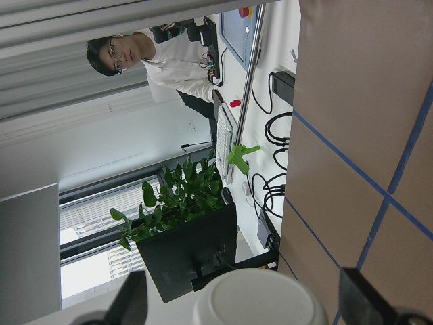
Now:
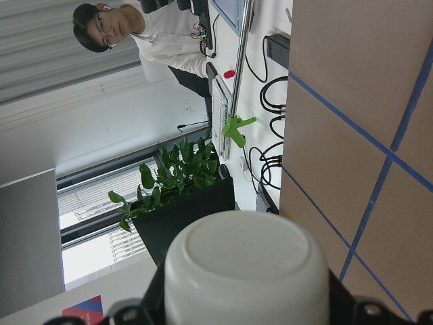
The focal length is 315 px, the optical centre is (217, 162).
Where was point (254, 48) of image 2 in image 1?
[260, 82]
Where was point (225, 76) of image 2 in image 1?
[231, 105]
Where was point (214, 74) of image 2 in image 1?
[220, 102]
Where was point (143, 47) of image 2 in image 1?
[152, 71]
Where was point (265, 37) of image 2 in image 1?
[271, 74]
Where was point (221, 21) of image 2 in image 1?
[229, 54]
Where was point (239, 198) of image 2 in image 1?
[241, 221]
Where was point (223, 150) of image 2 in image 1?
[226, 174]
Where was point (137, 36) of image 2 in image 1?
[146, 61]
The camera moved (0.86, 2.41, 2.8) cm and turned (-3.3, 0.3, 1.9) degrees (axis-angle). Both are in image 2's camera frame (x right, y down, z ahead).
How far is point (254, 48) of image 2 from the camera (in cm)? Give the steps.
Match in image 1: (260, 82)
Lens distortion: small
Without the rotation = (260, 82) rotated by (3.3, -0.3, -1.9) degrees = (256, 61)
Disparity in y = 61 - 48 = 13 px
Pixels from centre = 61 - 162 = -101 px
Depth = (focal length * move down - pixels from centre * move ahead) / disparity = (315 * 2.41 - (-101) * 2.8) / 13 = (759.15 - (-282.8)) / 13 = 1041.95 / 13 = 80.2 cm
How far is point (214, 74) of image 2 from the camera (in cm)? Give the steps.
Match in image 1: (220, 102)
Lens distortion: small
Without the rotation = (220, 102) rotated by (3.3, -0.3, -1.9) degrees = (216, 83)
Disparity in y = 83 - 74 = 9 px, too small to triangulate
Depth ~ 117.1 cm
